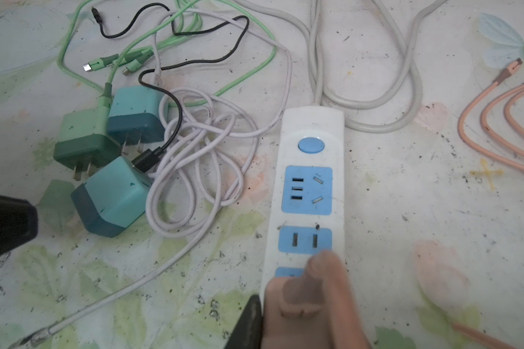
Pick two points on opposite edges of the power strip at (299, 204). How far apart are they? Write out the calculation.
True span: about 4.9 cm
Edge pixels: (272, 201), (343, 210)
Span in the image = sqrt((343 - 272)^2 + (210 - 201)^2) = 72 px
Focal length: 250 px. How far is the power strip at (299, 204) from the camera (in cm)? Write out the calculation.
Depth = focal length * true span / span in the image = 250 * 4.9 / 72 = 17.0 cm
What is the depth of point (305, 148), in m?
0.19
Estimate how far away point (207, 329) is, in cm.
16.5
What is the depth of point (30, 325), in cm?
17.3
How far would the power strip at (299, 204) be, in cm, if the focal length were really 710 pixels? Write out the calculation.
Depth = focal length * true span / span in the image = 710 * 4.9 / 72 = 48.3 cm
